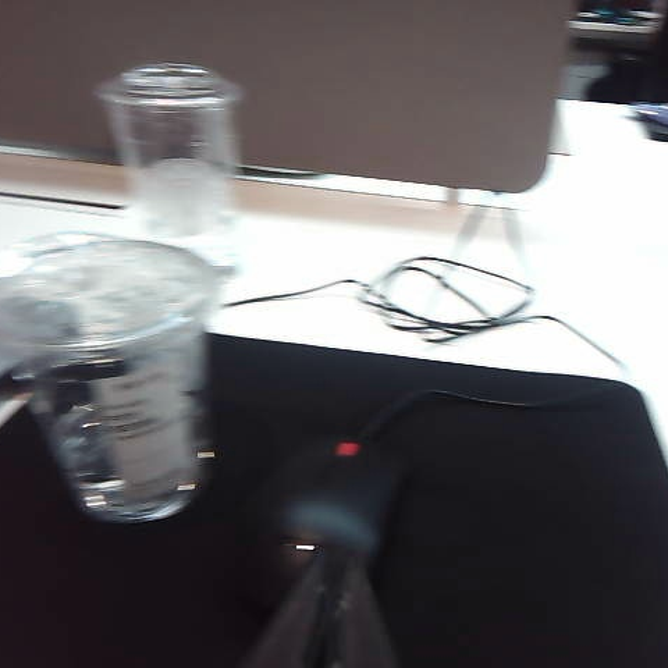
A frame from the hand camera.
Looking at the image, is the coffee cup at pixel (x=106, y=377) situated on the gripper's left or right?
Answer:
That's left.
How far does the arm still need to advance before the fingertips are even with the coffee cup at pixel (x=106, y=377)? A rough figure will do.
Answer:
13 centimeters or so.
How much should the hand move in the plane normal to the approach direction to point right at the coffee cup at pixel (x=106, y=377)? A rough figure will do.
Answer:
Move the gripper 10 centimeters to the left and 6 centimeters down.
